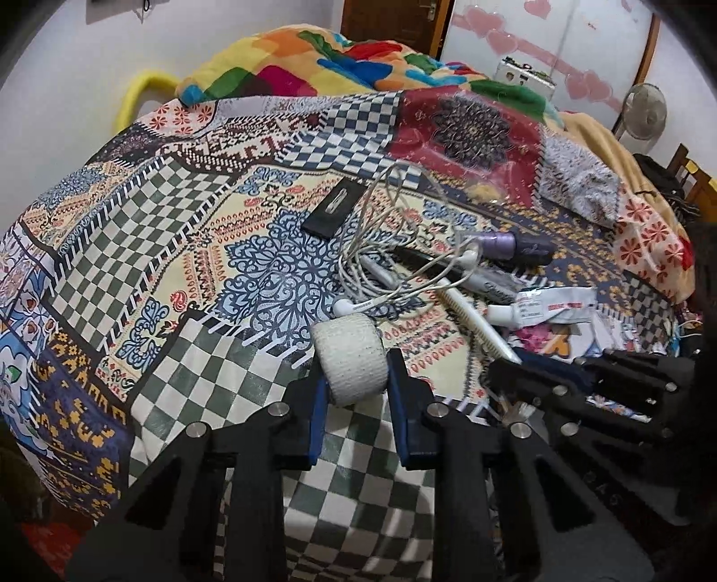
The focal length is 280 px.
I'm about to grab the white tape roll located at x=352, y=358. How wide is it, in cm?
2.5 cm

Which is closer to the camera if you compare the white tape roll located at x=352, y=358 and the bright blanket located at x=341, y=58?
The white tape roll, I think.

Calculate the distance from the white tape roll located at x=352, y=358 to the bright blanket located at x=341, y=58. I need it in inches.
Approximately 26.5 in.

